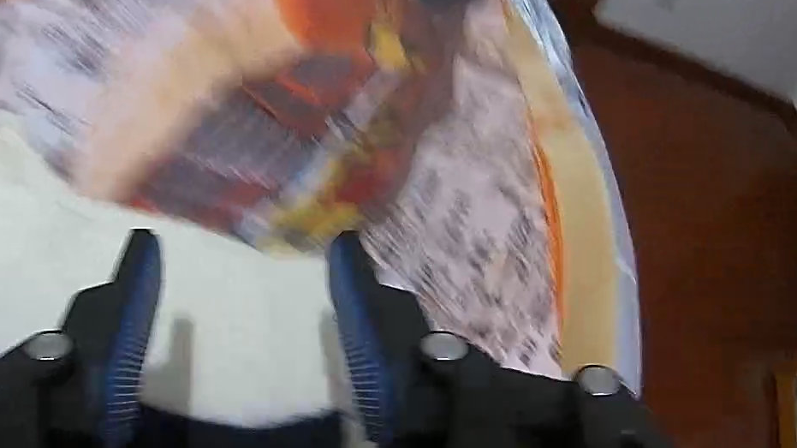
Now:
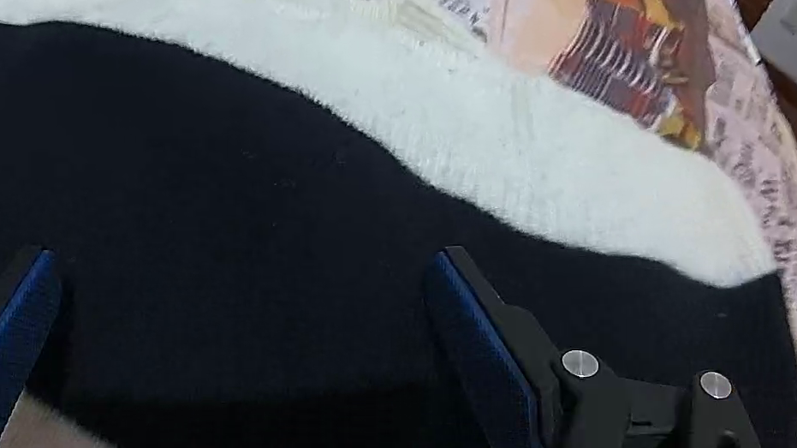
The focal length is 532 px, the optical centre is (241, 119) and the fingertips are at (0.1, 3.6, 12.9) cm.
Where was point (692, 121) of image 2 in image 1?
[351, 197]
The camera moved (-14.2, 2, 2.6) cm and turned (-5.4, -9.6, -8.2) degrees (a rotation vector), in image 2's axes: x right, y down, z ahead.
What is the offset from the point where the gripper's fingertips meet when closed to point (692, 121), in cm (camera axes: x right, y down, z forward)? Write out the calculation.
Same point in image 1: (351, 197)
Lens distortion: too large to triangulate
Depth by eye ~ 18.5 cm
Right of the camera ~ 21.5 cm
Down from the camera ~ 0.1 cm
From the fingertips = (right, down, depth) - fingertips = (21.5, 0.1, 18.5) - (0.1, 3.6, 12.9) = (21.4, -3.5, 5.6) cm
Would the fingertips close on that exact spot? no
